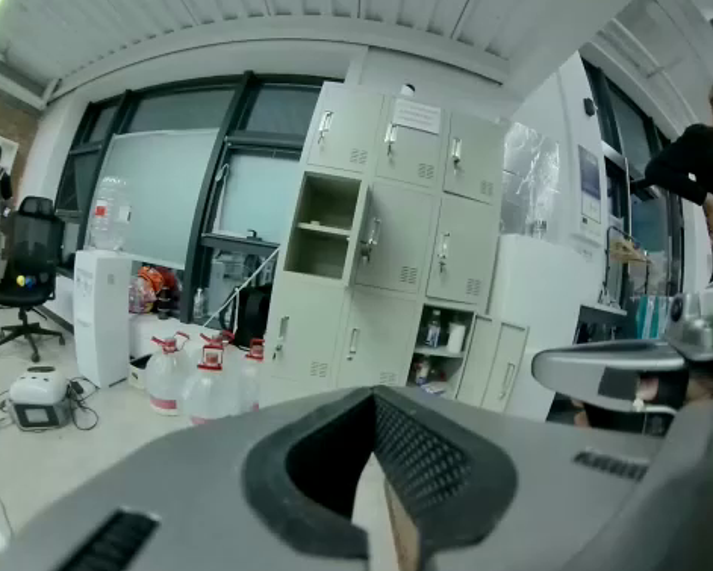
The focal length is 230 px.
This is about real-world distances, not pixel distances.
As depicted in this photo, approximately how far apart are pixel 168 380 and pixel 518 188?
1958 millimetres

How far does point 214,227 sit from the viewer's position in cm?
162.6

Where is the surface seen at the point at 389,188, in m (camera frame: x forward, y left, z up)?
(0.880, -0.134, 0.397)

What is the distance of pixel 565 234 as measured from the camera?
102.3 centimetres

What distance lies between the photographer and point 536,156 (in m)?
0.933

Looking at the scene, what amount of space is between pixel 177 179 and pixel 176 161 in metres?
0.188

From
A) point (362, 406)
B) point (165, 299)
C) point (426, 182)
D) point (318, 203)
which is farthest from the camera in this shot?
point (165, 299)

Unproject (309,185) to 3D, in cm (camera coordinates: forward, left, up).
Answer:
(101.7, 22.5, 47.1)

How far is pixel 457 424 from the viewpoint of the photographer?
0.072 meters

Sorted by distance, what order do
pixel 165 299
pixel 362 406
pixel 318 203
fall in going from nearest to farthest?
pixel 362 406 → pixel 318 203 → pixel 165 299

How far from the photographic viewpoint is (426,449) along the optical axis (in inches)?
2.79

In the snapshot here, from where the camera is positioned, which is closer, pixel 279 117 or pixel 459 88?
pixel 459 88

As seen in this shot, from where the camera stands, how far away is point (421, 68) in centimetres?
127.3

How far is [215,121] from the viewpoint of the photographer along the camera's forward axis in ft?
5.191

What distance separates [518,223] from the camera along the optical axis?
0.969 metres

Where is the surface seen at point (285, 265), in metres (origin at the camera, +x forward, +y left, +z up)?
(0.901, 0.287, 0.078)

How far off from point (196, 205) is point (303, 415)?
78.36 inches

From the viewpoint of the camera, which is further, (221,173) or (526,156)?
(221,173)

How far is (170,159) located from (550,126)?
3054 mm

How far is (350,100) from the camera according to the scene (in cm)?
85.3

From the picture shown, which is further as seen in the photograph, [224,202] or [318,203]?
[224,202]

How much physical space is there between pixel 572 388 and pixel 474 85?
2.145 metres

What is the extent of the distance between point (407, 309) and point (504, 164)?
89.2 cm
